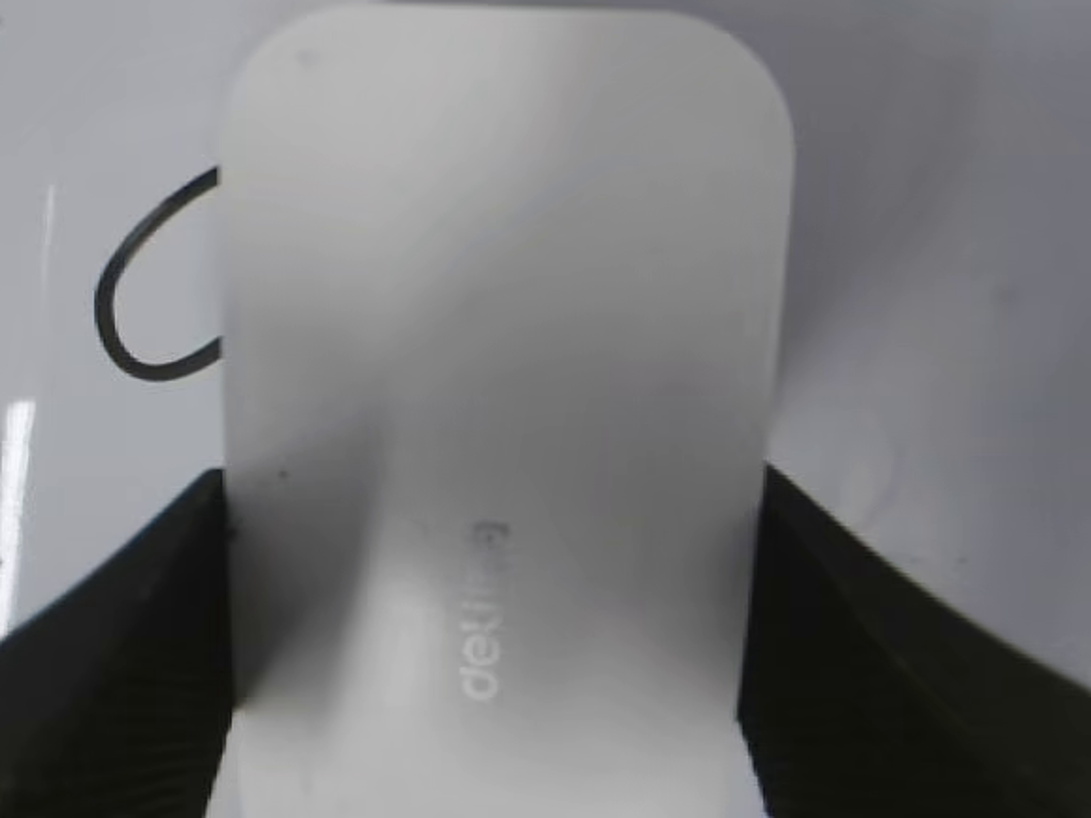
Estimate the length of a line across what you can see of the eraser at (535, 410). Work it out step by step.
Actual size ~ 6.2 cm
Edges: (227, 410), (769, 410)
Size in the image = 769 - 227 = 542 px
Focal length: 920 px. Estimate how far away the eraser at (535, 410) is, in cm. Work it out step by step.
Distance from the camera = focal length * actual size / size in the image = 920 * 6.2 / 542 = 10.5 cm
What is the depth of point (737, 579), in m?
0.10
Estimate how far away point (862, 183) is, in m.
0.15
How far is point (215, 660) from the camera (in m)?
0.10
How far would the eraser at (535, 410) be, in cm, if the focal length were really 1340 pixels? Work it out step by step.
Distance from the camera = focal length * actual size / size in the image = 1340 * 6.2 / 542 = 15.3 cm
